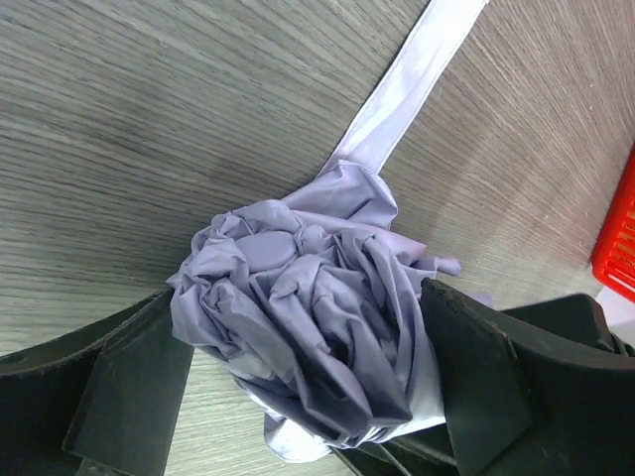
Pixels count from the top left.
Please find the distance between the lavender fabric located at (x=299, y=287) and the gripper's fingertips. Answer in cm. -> I estimate 3.6 cm.
